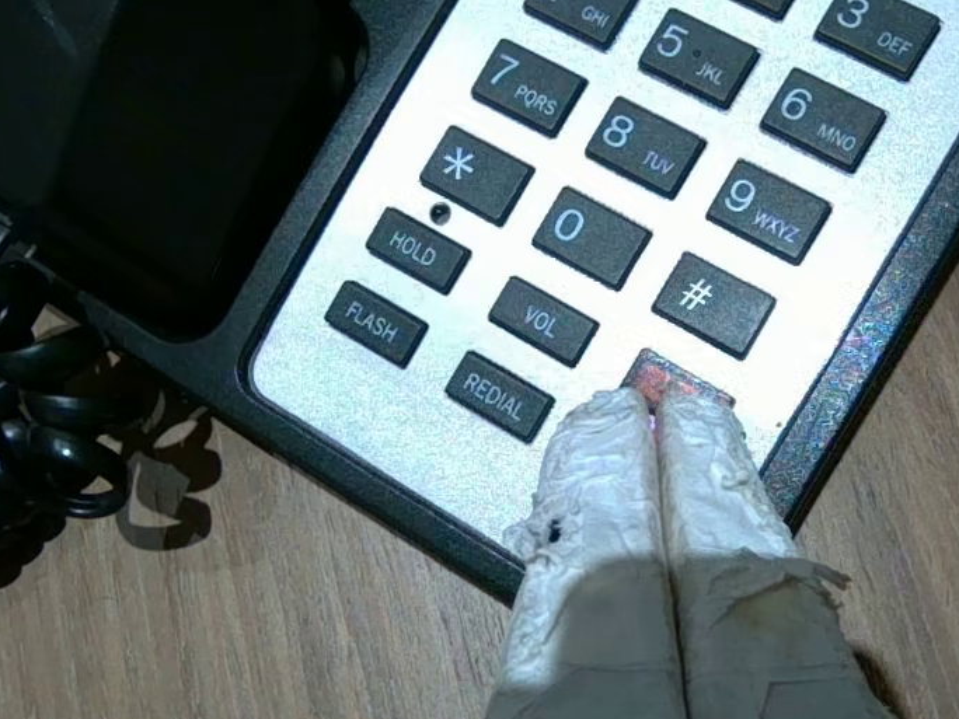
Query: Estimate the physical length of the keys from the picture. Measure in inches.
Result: 0.6 inches.
